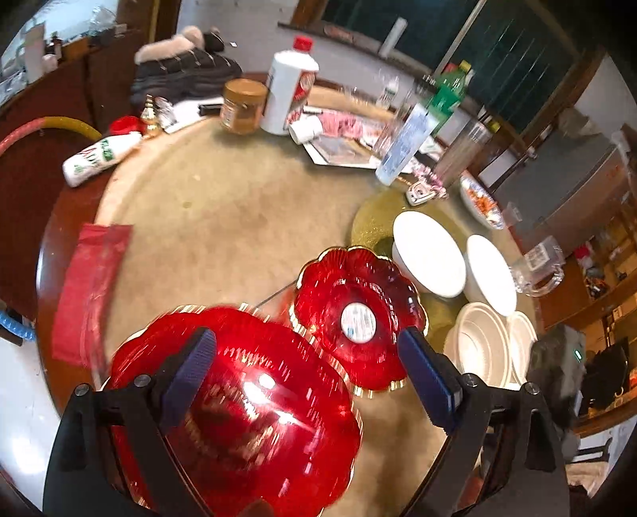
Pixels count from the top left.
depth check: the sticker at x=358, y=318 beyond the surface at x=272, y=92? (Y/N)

N.

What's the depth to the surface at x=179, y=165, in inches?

Close to 13.0 inches.

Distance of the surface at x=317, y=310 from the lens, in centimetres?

Roughly 24.6 centimetres.

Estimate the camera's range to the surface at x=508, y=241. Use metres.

Close to 0.578 metres.

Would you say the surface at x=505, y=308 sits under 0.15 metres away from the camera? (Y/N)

N.

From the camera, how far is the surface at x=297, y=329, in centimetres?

Around 21.4 centimetres.

